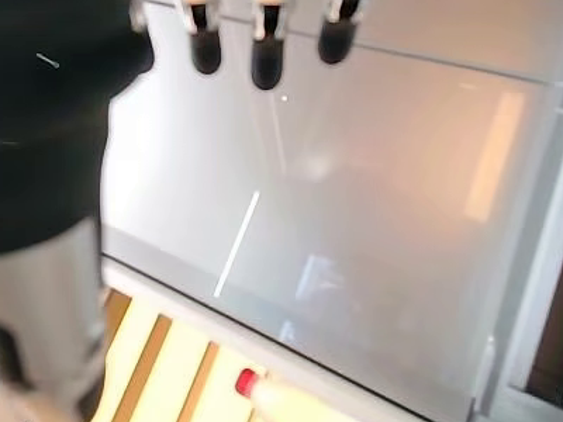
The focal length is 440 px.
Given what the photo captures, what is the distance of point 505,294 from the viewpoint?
55.1 centimetres

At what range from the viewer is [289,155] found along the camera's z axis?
0.612 meters

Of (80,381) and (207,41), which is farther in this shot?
(207,41)

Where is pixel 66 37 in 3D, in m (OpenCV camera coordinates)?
(-0.028, -0.023, 0.054)

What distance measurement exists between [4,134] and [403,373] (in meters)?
0.526

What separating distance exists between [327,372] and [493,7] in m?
0.539

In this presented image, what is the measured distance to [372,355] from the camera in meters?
0.530

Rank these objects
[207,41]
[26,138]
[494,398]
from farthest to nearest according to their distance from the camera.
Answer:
[494,398]
[207,41]
[26,138]

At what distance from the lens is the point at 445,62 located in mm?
641

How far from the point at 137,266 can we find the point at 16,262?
1.803 ft

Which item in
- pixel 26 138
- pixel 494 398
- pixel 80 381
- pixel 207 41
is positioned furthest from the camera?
pixel 494 398

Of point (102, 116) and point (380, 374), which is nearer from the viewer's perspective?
point (102, 116)

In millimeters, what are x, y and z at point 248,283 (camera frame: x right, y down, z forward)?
(-42, 90, 564)

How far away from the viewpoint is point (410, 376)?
518 mm

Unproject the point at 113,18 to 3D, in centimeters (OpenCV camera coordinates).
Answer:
(-2.3, -2.6, 5.7)

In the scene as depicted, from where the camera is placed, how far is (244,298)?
559 mm

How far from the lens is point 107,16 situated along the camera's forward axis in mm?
56

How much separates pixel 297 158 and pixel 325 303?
0.629ft

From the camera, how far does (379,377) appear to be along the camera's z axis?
521 mm

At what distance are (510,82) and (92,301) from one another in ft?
2.153

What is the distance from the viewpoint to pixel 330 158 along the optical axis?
60.6cm

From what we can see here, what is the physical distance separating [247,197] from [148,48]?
0.536 m

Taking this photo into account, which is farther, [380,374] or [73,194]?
[380,374]
